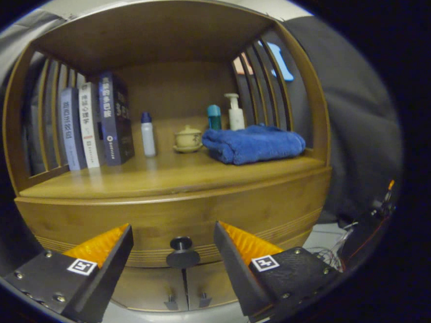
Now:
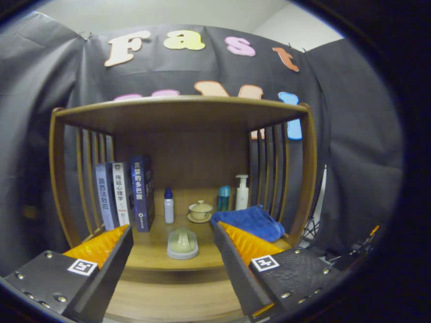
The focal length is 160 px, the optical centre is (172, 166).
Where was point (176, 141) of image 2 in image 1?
[153, 71]
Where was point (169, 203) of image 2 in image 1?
[147, 127]
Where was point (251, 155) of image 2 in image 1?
[238, 83]
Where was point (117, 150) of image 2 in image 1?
hidden
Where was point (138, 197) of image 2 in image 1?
[106, 116]
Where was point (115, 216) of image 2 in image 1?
[80, 146]
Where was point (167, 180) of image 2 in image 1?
[145, 111]
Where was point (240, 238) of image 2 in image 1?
on the gripper
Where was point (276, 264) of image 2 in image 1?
on the gripper
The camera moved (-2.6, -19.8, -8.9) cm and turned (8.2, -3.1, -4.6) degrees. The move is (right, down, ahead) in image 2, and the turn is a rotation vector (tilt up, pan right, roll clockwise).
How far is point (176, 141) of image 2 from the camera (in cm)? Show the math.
Same point in image 1: (153, 71)
Lens distortion: too large to triangulate
Depth by eye ≈ 59.2 cm
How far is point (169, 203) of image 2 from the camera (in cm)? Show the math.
Same point in image 1: (147, 127)
Lens distortion: too large to triangulate
Depth by eye ≈ 51.4 cm
